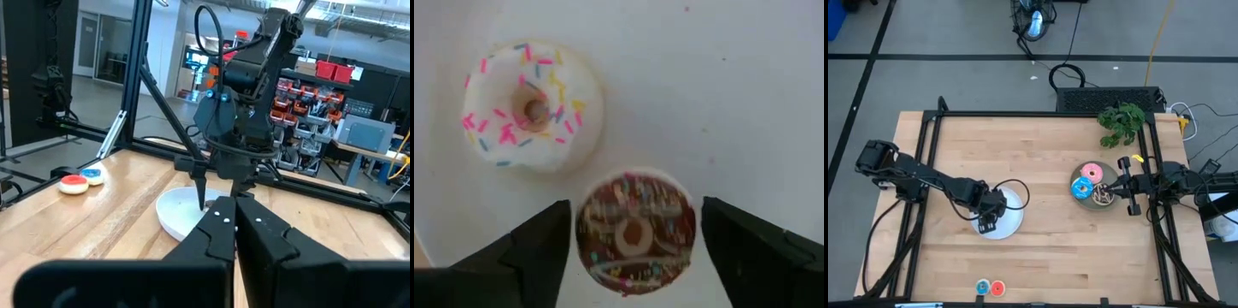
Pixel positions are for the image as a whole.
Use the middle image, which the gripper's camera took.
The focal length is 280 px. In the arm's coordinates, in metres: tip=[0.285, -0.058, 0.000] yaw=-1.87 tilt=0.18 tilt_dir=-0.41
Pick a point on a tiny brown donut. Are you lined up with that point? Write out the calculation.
Tiny brown donut: pixel (633, 233)
Where the gripper would land: (633, 205)
Offset right in the picture ~ -0.002 m
Offset up in the picture ~ -0.004 m
Picture right, in the arm's axes = (cos(yaw), sin(yaw)) = (cos(-1.87), sin(-1.87)) = (-0.295, -0.956)
Picture up, in the arm's axes = (-sin(yaw), cos(yaw)) = (0.956, -0.295)
Move = offset right * picture right + offset up * picture up = -0.002 * (-0.295, -0.956) + (-0.004) * (0.956, -0.295) = (-0.003, 0.003) m
Target = tip + move = (0.285, -0.058) + (-0.003, 0.003) = (0.282, -0.055) m
Distance to move = sqrt((-0.003)**2 + 0.003**2) = 0.004 m
Lined up (within 0.02 m)? 0.004 < 0.02, so yes
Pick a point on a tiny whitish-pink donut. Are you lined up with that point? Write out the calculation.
Tiny whitish-pink donut: pixel (531, 106)
Where the gripper would land: (633, 205)
Offset right in the picture ~ -0.036 m
Offset up in the picture ~ 0.038 m
Picture right, in the arm's axes = (cos(yaw), sin(yaw)) = (cos(-1.87), sin(-1.87)) = (-0.295, -0.956)
Picture up, in the arm's axes = (-sin(yaw), cos(yaw)) = (0.956, -0.295)
Move = offset right * picture right + offset up * picture up = -0.036 * (-0.295, -0.956) + 0.038 * (0.956, -0.295) = (0.047, 0.023) m
Target = tip + move = (0.285, -0.058) + (0.047, 0.023) = (0.332, -0.035) m
Distance to move = sqrt(0.047**2 + 0.023**2) = 0.052 m
Lined up (within 0.02 m)? 0.052 >= 0.02, so no
